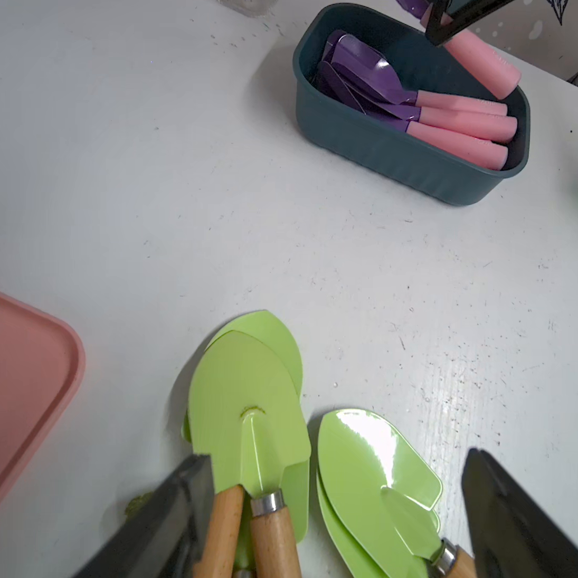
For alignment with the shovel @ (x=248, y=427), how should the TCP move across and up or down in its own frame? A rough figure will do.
57mm left, 98mm down
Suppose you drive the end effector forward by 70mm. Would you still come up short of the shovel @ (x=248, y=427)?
yes
